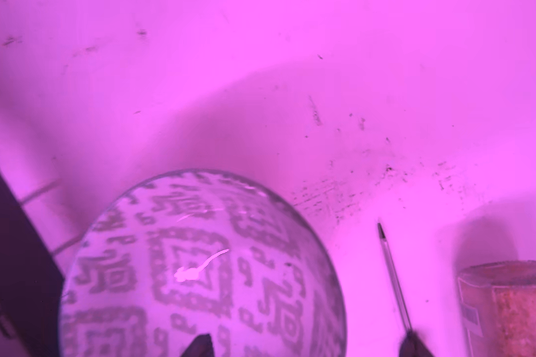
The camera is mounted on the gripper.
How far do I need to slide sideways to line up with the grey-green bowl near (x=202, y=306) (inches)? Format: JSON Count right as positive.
{"right_in": -2.1}
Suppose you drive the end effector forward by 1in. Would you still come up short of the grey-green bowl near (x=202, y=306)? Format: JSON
{"answer": true}
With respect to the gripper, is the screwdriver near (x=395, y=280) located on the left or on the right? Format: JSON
{"answer": "right"}
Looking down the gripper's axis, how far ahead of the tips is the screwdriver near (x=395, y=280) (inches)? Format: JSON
{"answer_in": 3.7}
